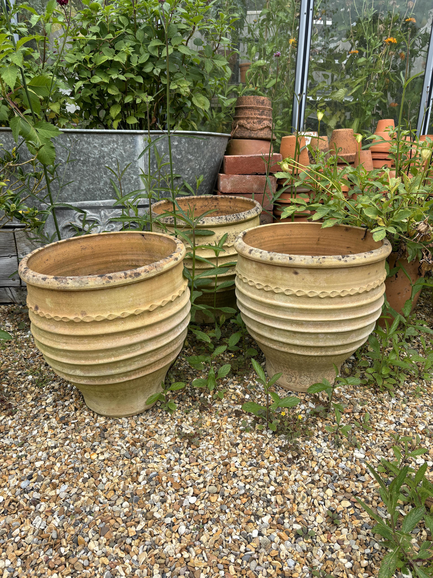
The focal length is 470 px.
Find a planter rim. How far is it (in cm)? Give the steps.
Pixel: (101, 278)
Edges: (20, 277), (184, 256)
Apparent size = √((184 - 20)² + (277 - 256)²) = 165 px
Real size ≈ 37.0 cm
Depth = focal length × real size / apparent size = 470 × 37.0 / 165 = 105.4 cm
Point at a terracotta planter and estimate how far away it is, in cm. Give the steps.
Pixel: (109, 314)
Edges: (93, 235), (128, 415)
Apparent size = √((128 - 93)² + (415 - 235)²) = 183 px
Real size ≈ 43.8 cm
Depth = focal length × real size / apparent size = 470 × 43.8 / 183 = 112.5 cm
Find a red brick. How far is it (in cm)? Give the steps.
Pixel: (250, 164)
Edges: (223, 165), (281, 159)
Apparent size = √((281 - 223)² + (165 - 159)²) = 58 px
Real size ≈ 23.4 cm
Depth = focal length × real size / apparent size = 470 × 23.4 / 58 = 189.6 cm
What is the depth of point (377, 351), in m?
1.358
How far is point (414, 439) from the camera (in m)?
1.178
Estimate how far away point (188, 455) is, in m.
1.151
